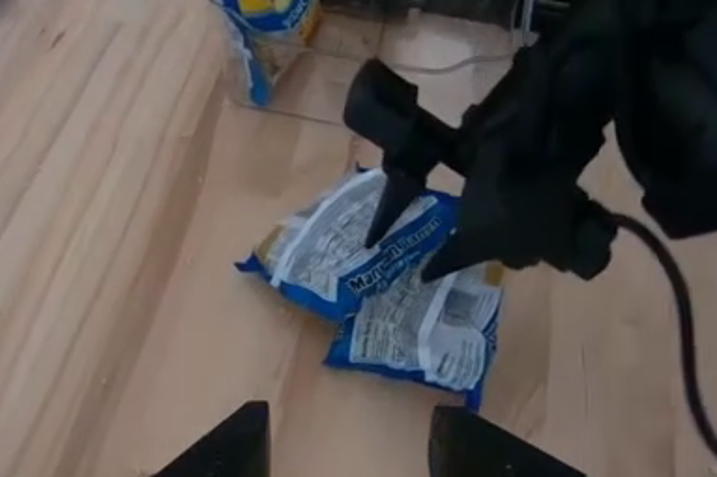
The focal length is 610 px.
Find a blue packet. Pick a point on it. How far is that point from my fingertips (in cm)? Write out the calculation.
Where the fingertips would meet: at (360, 435), depth ~ 11.0 cm
Blue packet: at (313, 259), depth ~ 44.4 cm
Ahead = object depth - fingertip depth = 44.4 - 11.0 = 33.4 cm
Right of the fingertips ~ -0.3 cm
Down from the fingertips ~ -7.1 cm
Total distance = sqrt(ahead**2 + right**2 + down**2) = sqrt(33.4**2 + (-0.3)**2 + (-7.1)**2) = 34.1 cm
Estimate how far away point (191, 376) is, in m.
0.439
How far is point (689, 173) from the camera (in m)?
0.237
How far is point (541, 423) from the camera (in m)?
0.435
